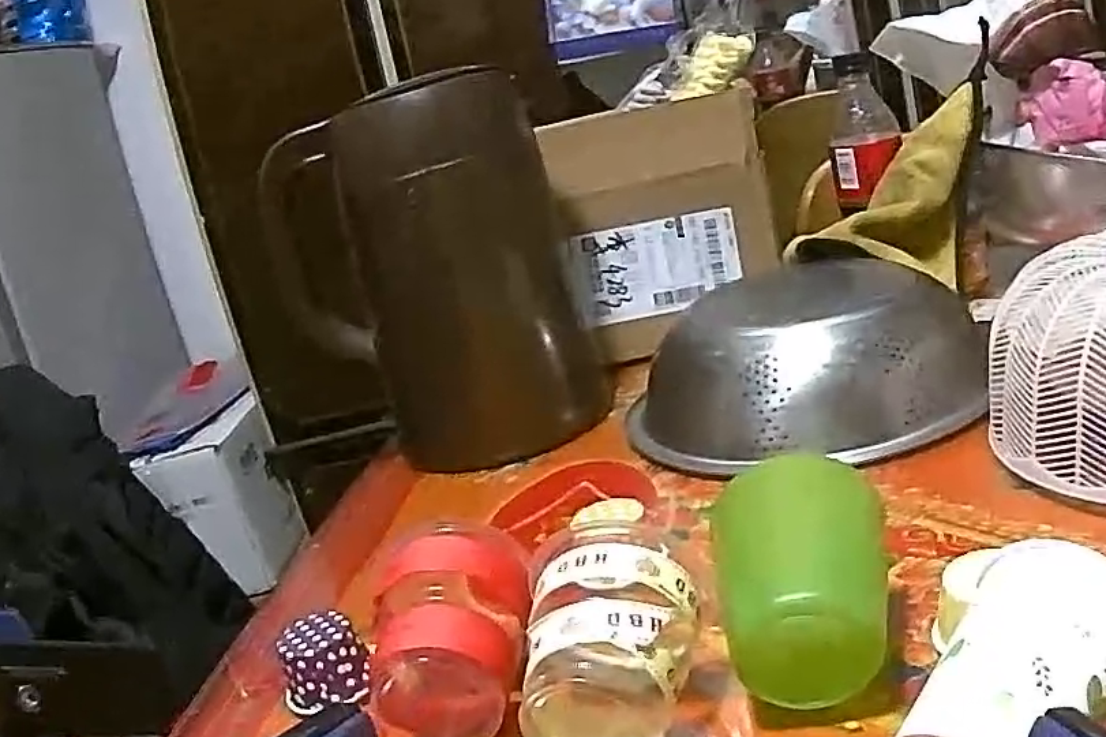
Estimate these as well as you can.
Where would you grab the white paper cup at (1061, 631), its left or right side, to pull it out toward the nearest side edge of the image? right
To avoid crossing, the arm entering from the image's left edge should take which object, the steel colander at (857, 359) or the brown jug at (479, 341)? the brown jug
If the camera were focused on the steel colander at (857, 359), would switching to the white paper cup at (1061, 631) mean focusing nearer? yes
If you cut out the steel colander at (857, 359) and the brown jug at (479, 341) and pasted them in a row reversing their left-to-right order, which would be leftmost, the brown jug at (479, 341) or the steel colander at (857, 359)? the steel colander
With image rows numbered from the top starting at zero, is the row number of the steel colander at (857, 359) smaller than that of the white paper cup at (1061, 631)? yes
